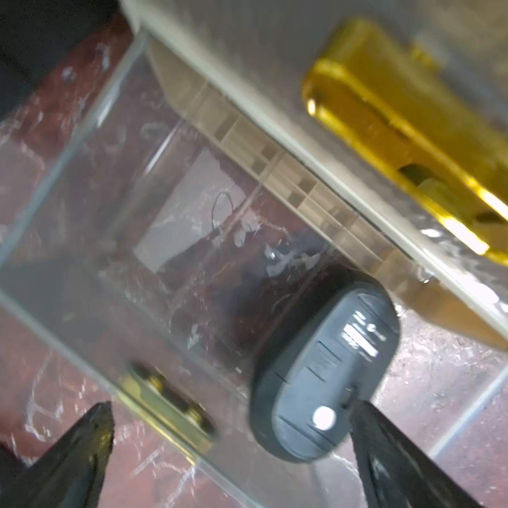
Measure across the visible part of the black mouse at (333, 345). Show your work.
Physical span ≈ 10.0 cm
Edges: (268, 450), (375, 279)
Span in the image = √((375 - 268)² + (450 - 279)²) = 202 px
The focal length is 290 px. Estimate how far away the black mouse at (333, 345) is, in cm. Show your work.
Distance from the camera = focal length · physical span / span in the image = 290 · 10.0 / 202 = 14.4 cm
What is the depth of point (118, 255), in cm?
18.4
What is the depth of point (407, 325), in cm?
18.3
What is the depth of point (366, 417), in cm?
8.6
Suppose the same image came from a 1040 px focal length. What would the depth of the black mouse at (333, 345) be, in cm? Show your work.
Distance from the camera = focal length · physical span / span in the image = 1040 · 10.0 / 202 = 51.5 cm
